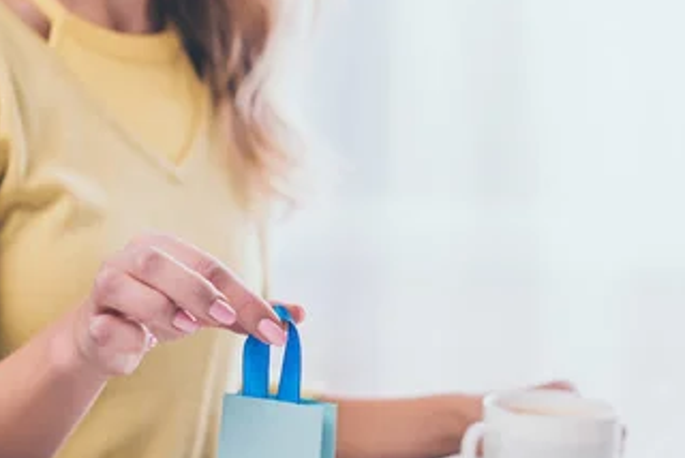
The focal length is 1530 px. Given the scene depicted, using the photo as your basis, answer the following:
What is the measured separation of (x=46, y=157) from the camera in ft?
3.84

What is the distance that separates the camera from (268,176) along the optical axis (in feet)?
4.63

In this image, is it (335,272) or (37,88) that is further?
(335,272)

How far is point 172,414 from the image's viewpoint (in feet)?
4.03

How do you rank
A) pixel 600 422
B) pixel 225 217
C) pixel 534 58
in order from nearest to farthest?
pixel 600 422 < pixel 225 217 < pixel 534 58

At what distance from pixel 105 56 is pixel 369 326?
117 cm

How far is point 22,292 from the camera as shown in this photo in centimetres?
115

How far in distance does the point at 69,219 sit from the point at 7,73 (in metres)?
0.12

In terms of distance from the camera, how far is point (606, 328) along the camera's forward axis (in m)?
2.29

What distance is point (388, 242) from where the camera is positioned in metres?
2.38

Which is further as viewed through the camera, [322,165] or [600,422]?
[322,165]

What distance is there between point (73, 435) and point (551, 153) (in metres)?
1.25

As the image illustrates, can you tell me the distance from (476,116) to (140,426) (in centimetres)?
122

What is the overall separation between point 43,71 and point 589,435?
508 mm

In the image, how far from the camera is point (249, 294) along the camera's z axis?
851mm

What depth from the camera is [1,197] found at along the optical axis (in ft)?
3.75

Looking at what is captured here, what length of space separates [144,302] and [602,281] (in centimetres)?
152

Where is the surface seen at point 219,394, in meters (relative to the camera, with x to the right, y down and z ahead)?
(-0.11, 0.14, 1.30)

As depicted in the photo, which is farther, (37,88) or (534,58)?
(534,58)

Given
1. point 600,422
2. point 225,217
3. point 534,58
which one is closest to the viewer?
point 600,422

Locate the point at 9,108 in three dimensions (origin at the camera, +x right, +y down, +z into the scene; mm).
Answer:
(-251, -91, 1149)

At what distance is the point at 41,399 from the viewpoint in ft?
3.09

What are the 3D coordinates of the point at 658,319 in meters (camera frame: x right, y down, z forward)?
(0.47, 0.13, 2.27)
